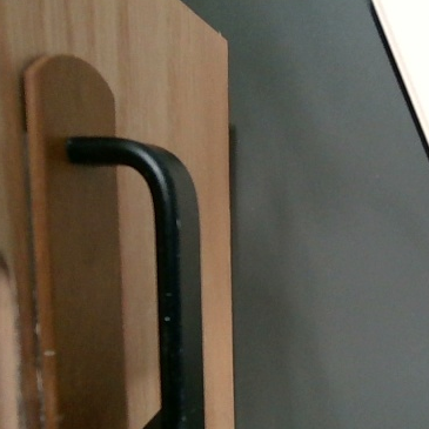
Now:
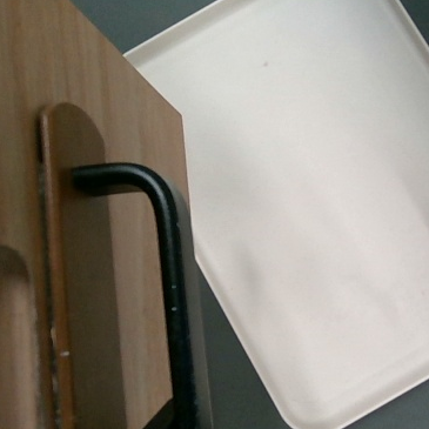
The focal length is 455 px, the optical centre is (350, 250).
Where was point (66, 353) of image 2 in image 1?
moved
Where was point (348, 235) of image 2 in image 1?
out of view
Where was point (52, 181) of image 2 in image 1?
moved
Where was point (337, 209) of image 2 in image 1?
out of view
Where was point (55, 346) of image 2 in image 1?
moved
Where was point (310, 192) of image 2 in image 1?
out of view
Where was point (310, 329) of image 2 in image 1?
out of view
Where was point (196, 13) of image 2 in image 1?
out of view
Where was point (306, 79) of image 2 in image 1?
out of view
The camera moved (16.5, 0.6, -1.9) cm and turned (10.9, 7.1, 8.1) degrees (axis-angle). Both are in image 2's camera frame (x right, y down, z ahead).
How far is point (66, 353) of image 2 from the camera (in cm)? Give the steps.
In image 1: it moved, so can't triangulate
Estimated depth ≈ 12.7 cm
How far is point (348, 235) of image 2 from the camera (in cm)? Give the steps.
In image 1: out of view, so can't triangulate
Estimated depth ≈ 40.5 cm
